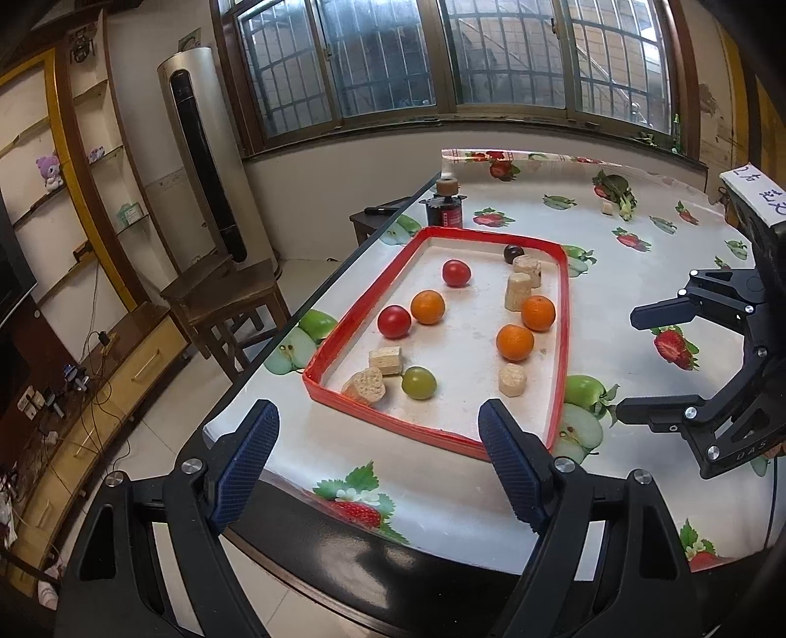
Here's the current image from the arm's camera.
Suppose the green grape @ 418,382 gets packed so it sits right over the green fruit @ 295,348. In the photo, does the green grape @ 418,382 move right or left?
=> Left
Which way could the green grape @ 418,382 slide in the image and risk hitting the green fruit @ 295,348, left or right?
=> Left
